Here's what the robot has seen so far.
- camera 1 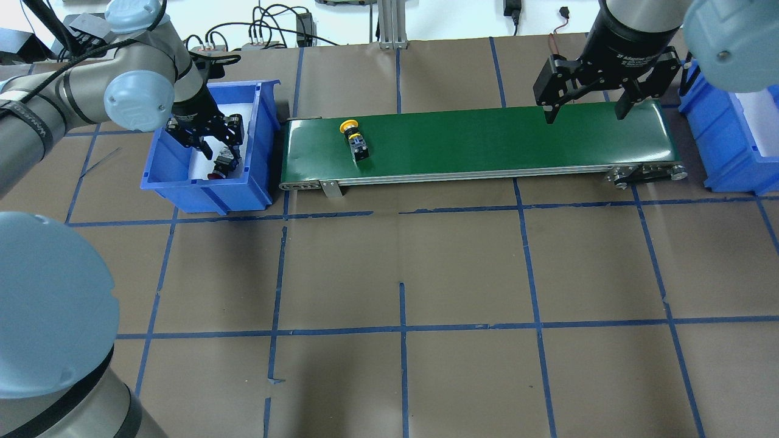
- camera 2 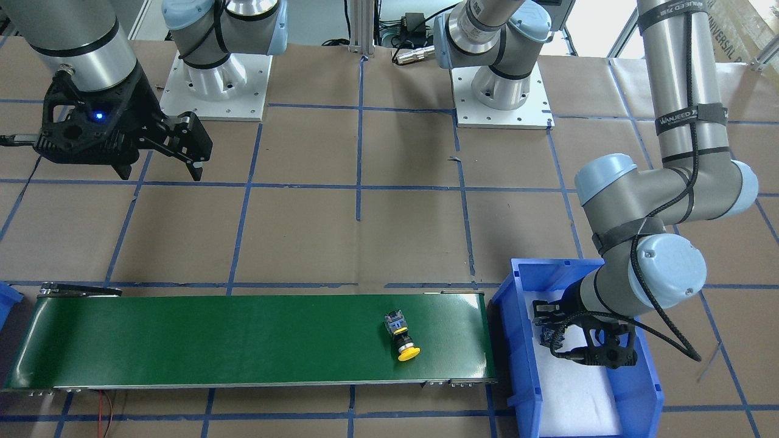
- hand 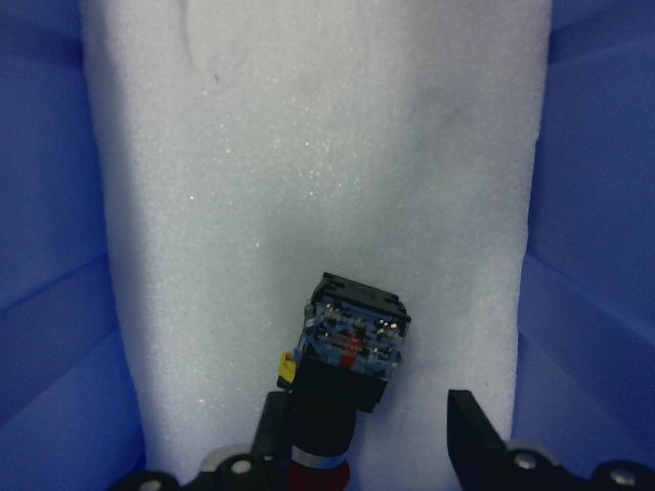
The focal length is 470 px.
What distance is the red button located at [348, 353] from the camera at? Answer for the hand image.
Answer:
about 6.7 inches
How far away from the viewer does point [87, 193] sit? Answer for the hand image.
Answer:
about 7.0 inches
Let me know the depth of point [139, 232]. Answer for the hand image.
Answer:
about 7.3 inches
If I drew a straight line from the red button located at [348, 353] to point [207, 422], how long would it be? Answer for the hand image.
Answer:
about 3.1 inches
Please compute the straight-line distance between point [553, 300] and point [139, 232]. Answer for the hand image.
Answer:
about 6.1 inches
